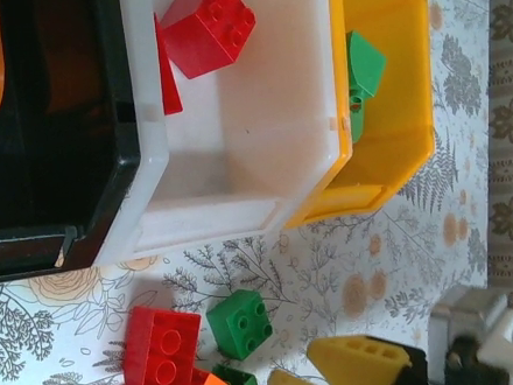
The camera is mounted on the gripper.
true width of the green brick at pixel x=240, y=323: 3.5 centimetres
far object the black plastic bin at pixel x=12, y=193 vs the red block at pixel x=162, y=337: the red block
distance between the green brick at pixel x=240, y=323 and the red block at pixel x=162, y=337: 6.0 centimetres
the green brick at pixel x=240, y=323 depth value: 27.8 centimetres
